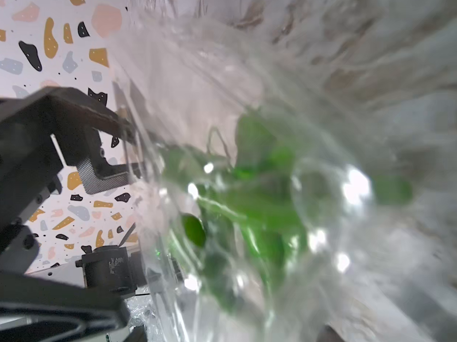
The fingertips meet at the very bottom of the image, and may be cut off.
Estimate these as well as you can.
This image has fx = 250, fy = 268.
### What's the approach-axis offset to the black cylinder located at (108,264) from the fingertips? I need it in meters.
0.278

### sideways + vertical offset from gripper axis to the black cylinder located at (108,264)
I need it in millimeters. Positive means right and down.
[-223, 203]

